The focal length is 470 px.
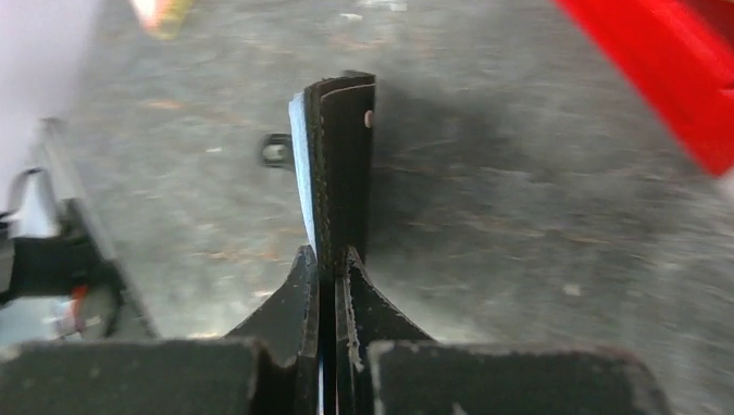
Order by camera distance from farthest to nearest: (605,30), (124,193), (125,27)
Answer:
1. (125,27)
2. (124,193)
3. (605,30)

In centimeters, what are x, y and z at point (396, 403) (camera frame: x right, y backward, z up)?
(0.2, -3.2, -1.3)

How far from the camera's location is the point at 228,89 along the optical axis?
34.7cm

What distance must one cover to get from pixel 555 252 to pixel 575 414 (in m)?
0.167

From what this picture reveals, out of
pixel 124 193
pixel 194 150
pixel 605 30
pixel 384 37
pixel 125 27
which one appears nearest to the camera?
pixel 605 30

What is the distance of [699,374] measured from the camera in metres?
0.156

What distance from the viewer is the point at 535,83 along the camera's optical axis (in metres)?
0.200

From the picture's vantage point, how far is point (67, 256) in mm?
454

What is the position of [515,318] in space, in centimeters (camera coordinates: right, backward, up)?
(6.0, -19.5, -4.5)

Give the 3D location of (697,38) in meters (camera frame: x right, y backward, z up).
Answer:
(0.086, -0.127, 0.044)

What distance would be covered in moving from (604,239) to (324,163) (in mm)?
116

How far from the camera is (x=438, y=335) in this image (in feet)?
0.709

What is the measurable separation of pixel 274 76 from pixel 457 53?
138 millimetres

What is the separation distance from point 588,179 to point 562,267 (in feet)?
0.114

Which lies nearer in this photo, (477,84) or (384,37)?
(477,84)

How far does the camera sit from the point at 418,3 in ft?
0.795

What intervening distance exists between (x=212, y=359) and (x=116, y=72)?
1.821 feet

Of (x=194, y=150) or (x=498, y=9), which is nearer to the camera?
(x=498, y=9)

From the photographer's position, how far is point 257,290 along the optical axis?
30.1 centimetres

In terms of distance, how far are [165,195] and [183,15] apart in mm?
163

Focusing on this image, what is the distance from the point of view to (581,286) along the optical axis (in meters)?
0.181

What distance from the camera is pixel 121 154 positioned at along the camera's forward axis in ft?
1.518
